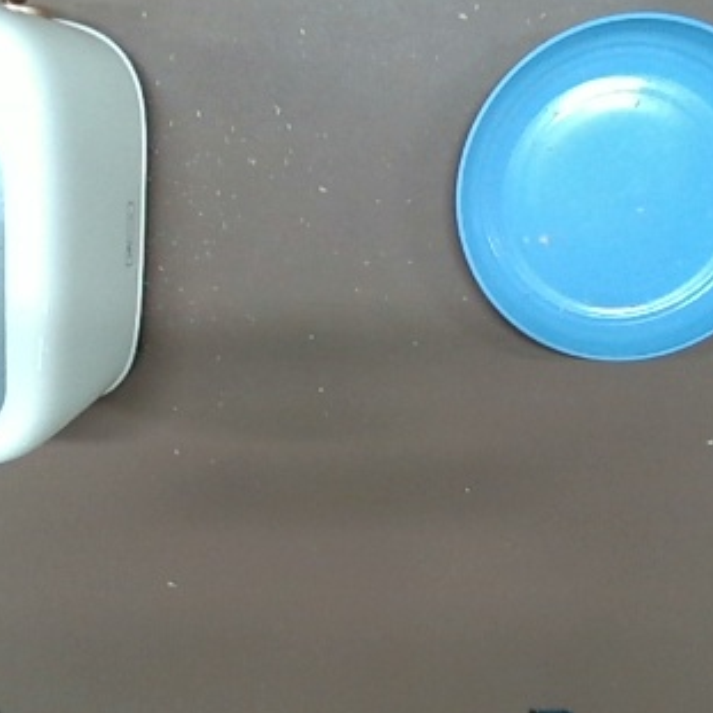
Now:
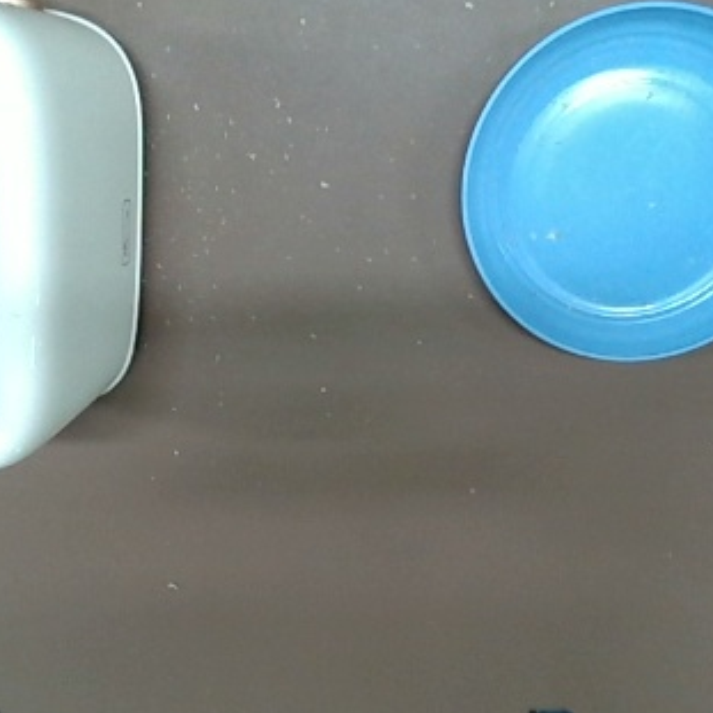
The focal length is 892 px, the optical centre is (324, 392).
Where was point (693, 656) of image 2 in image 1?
[684, 653]
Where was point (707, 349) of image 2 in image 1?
[695, 350]
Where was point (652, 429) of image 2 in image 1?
[642, 429]
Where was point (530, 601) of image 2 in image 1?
[524, 599]
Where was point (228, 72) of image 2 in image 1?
[229, 80]
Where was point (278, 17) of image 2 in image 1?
[278, 27]
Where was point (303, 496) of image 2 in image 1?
[301, 495]
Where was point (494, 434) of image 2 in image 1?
[487, 433]
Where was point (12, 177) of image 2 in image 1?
[23, 176]
